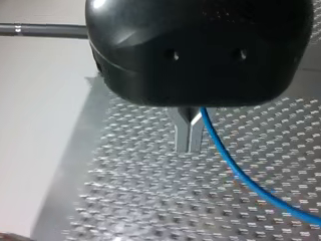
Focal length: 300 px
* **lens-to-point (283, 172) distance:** 40 cm
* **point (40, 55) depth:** 64 cm
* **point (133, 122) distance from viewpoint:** 49 cm
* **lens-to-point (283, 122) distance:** 44 cm
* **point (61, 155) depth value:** 48 cm
